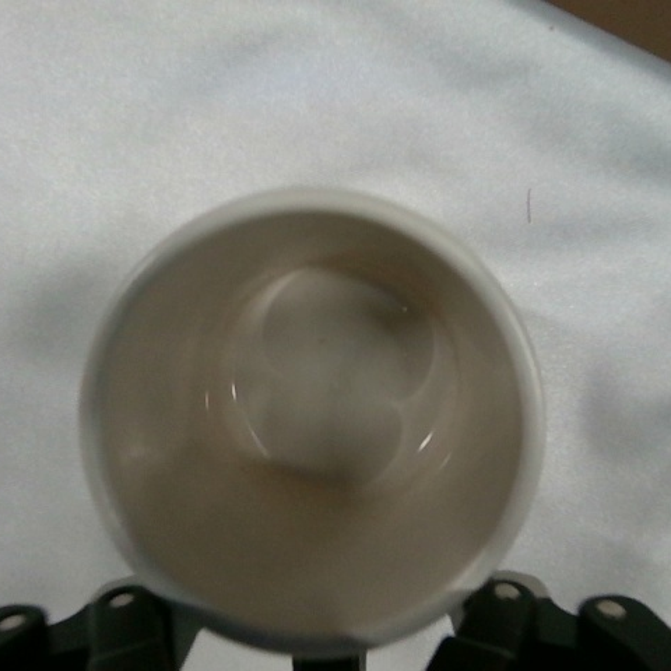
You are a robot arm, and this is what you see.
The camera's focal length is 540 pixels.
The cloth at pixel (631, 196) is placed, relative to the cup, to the right in this shot.
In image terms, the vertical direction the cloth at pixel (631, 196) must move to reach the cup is down.
